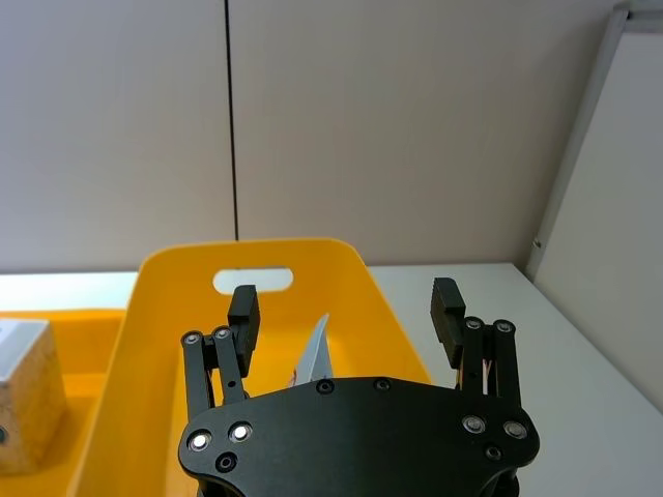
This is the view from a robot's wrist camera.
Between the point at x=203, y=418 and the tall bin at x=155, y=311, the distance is 0.269 m.
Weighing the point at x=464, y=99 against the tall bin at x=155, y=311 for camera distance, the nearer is the tall bin at x=155, y=311.
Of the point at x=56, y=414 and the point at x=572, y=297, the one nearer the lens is the point at x=56, y=414.
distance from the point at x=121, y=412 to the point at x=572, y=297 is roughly 0.465 m
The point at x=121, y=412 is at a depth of 0.247 m.
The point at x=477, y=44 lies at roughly 0.424 m from the camera.
